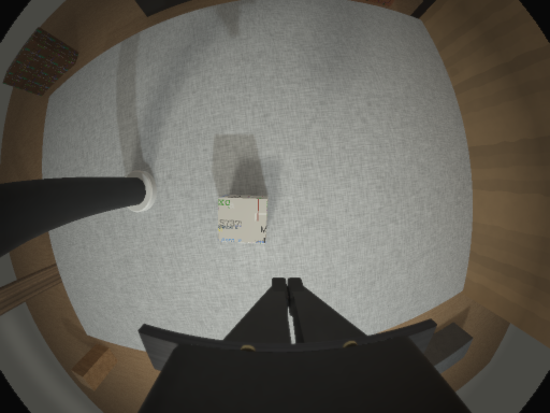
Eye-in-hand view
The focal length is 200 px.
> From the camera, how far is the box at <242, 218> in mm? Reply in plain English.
The depth is 297 millimeters.
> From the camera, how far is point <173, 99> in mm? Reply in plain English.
The depth is 351 millimeters.
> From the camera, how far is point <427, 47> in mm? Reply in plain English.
The depth is 343 millimeters.
